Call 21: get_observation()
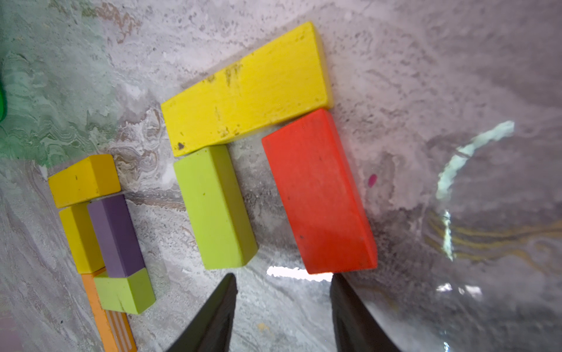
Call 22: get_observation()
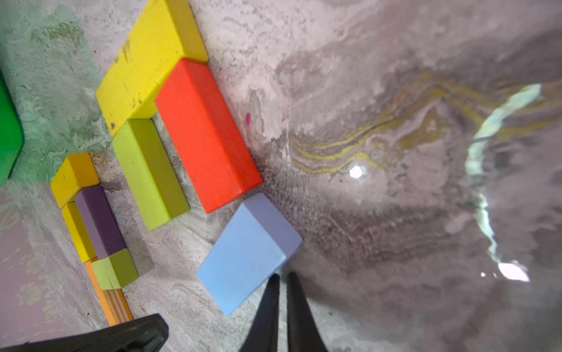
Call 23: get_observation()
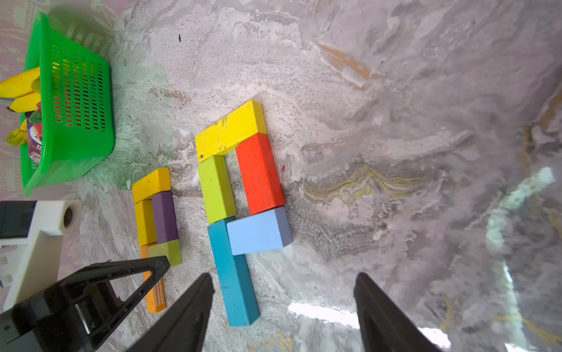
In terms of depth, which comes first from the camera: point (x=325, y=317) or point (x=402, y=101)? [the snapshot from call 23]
Point (x=402, y=101) is in front.
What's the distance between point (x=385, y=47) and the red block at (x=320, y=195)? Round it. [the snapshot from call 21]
2in or so.
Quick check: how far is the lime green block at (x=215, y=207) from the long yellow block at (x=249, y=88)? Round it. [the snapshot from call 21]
Somewhere around 2in.
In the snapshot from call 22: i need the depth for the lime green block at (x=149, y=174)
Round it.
Looks like 5in.
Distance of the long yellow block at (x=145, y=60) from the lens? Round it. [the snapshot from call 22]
4in.
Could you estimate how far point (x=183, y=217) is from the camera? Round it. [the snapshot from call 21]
Around 5in.
